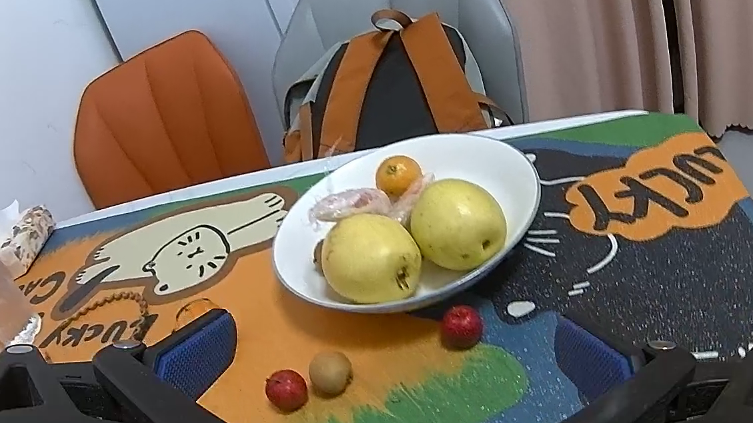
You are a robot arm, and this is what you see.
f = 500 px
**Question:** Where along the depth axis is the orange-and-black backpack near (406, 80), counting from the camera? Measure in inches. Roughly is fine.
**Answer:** 30in.

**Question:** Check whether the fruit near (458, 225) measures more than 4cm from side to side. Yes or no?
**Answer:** Yes.

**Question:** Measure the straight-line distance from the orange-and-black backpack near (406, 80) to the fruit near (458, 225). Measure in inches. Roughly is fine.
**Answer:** 20in.

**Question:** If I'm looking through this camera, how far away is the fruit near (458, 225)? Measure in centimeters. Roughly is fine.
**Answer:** 30cm.

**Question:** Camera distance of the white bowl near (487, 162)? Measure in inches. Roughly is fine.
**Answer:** 16in.

